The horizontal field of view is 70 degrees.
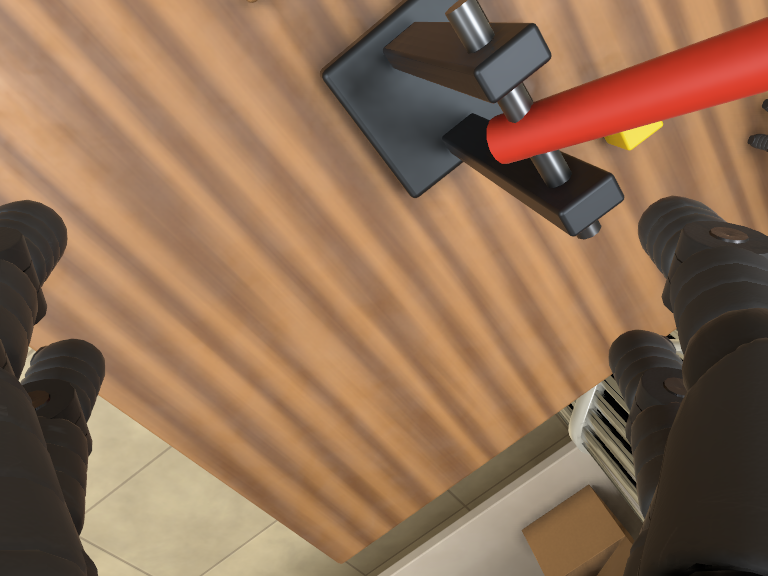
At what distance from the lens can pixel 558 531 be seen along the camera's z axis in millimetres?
1406

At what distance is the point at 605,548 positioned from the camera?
1309 millimetres

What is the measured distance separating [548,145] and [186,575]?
6.462 ft

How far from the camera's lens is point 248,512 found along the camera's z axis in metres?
1.736

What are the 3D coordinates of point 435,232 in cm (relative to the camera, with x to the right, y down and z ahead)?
(5.3, -5.7, 56.0)

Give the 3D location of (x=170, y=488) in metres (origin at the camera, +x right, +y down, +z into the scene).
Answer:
(-0.638, 0.599, 1.633)

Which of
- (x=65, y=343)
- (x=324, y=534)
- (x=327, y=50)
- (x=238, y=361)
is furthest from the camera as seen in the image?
(x=324, y=534)

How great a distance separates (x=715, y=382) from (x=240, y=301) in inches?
20.33

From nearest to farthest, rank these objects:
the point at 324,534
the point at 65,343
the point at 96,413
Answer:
the point at 65,343
the point at 324,534
the point at 96,413

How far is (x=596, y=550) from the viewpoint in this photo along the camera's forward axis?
1318 millimetres

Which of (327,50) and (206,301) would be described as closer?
(327,50)

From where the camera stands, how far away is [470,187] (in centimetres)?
54.6

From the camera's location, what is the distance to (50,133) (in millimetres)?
451

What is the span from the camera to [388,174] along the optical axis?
52.4 centimetres

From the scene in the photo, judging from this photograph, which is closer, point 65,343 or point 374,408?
point 65,343

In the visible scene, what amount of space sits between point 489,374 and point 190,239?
371 millimetres

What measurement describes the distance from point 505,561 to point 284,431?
1.161m

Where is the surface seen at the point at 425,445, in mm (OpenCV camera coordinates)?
(52, 197, 684)

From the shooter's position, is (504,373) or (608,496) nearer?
(504,373)

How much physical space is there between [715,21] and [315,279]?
46.0cm

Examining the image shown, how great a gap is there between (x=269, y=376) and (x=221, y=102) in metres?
0.285

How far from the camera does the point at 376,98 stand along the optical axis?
0.462m

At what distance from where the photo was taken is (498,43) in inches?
10.17
